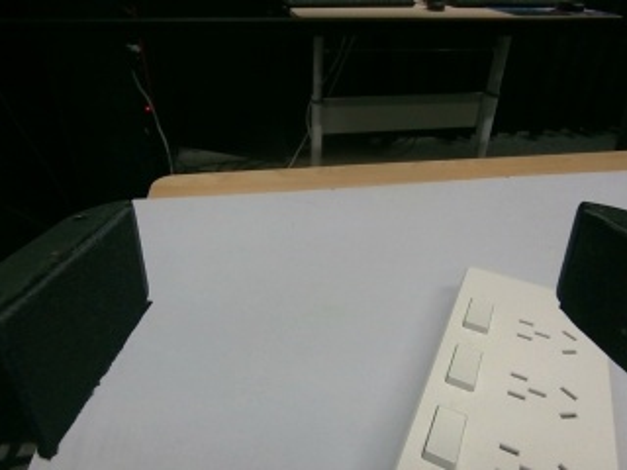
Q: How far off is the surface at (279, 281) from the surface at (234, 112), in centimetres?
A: Around 182 cm.
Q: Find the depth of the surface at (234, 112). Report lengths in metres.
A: Around 2.01 m.
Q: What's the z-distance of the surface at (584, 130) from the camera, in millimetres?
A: Around 2421 mm.
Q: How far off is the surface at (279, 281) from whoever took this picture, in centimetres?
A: Around 33 cm.
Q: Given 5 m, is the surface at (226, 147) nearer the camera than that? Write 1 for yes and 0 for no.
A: 1
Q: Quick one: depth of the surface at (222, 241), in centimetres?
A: Around 37 cm.
